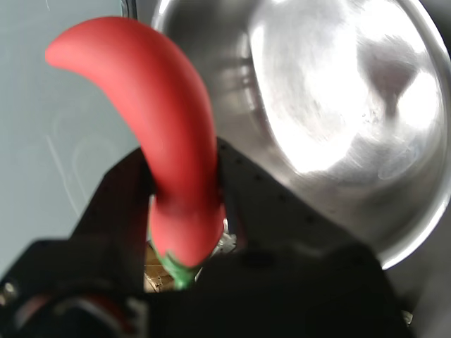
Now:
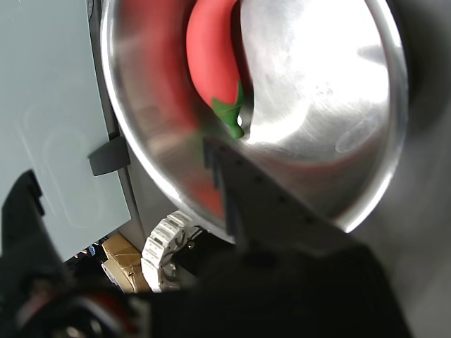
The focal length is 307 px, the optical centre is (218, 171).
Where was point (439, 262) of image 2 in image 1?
out of view
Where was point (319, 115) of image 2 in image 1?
[364, 143]
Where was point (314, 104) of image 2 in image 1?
[360, 132]
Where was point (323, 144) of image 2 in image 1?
[367, 171]
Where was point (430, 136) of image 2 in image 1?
out of view
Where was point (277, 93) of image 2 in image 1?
[324, 119]
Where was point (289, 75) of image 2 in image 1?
[337, 102]
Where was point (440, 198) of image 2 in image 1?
out of view
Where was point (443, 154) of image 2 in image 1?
out of view
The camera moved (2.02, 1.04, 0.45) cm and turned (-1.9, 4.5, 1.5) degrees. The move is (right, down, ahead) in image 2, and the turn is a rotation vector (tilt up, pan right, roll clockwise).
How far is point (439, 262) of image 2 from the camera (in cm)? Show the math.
Match in image 1: out of view, so can't triangulate
Estimated depth ≈ 19.4 cm
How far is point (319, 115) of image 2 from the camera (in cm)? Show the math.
Match in image 1: (364, 143)
Lens distortion: too large to triangulate
Estimated depth ≈ 22.4 cm
